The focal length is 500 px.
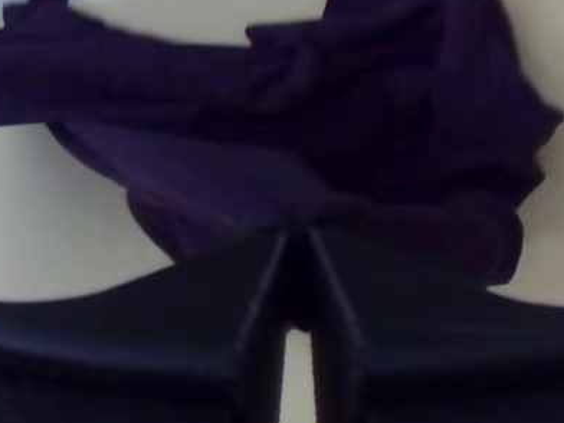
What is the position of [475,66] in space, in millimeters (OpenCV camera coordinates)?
(117, -83, 271)

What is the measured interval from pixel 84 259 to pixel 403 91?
0.283 metres

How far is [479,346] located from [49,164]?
46.7 centimetres

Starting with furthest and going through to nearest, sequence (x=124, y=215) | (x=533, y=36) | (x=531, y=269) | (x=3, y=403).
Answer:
(x=124, y=215) > (x=533, y=36) > (x=531, y=269) > (x=3, y=403)

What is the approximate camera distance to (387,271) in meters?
0.072

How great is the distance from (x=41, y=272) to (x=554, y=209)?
403 mm

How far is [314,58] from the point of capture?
305 mm

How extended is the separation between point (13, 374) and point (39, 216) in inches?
16.95

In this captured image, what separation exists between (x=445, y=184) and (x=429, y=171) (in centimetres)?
1.2

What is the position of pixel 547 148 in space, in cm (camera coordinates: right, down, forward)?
(15.9, -3.2, 26.5)

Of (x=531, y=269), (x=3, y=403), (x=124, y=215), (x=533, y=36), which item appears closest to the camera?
(x=3, y=403)

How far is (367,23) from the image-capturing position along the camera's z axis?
0.307 meters

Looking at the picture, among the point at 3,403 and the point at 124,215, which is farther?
the point at 124,215

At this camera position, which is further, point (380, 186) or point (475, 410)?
point (380, 186)

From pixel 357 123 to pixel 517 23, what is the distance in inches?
5.31

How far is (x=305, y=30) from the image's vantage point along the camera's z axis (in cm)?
32.6

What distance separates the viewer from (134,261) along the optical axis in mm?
366

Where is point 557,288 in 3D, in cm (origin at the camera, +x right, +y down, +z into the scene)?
(15.3, 5.0, 24.7)

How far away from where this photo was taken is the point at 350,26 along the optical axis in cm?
31.0

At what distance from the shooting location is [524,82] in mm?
263

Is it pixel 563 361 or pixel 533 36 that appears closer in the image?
pixel 563 361

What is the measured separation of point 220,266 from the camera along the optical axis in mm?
74

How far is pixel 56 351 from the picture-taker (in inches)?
1.63
